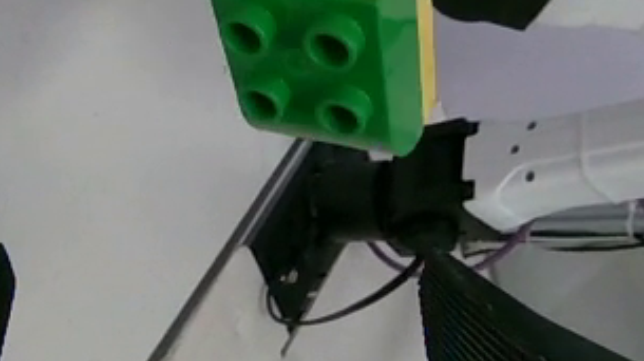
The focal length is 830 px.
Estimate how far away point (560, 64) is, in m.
0.821
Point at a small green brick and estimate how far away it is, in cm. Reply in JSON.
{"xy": [315, 5], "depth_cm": 13.0}
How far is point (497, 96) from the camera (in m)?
0.870
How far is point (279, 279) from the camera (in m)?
0.590
